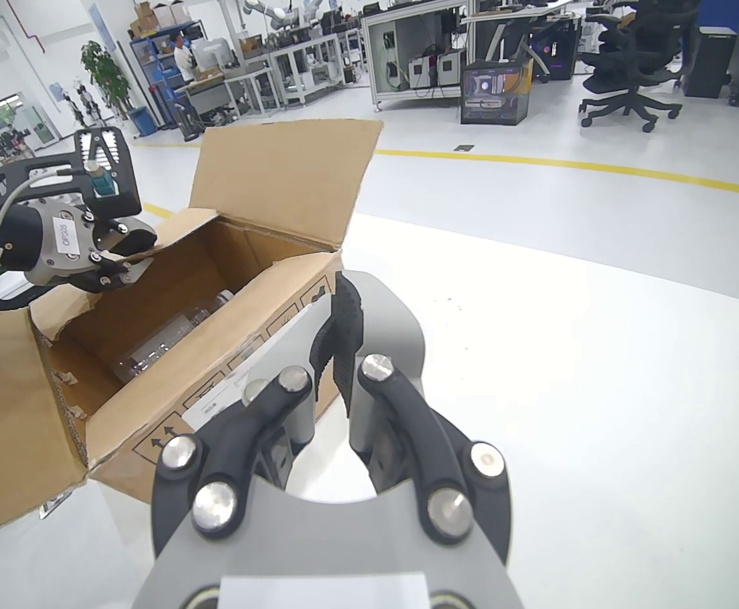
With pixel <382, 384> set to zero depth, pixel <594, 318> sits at 28 cm.
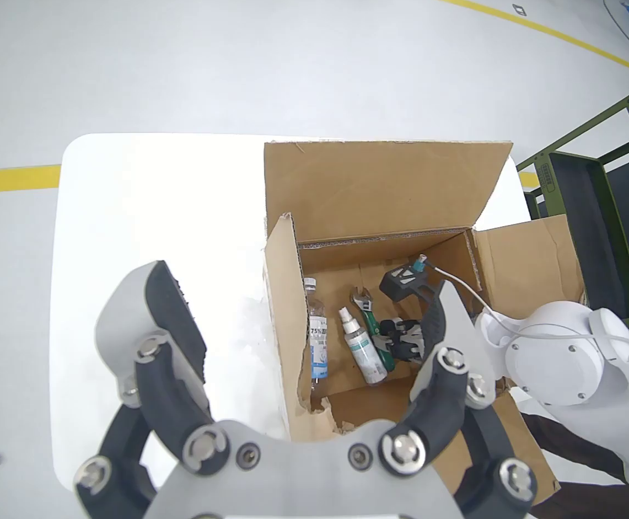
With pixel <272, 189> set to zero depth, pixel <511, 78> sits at 157 cm.
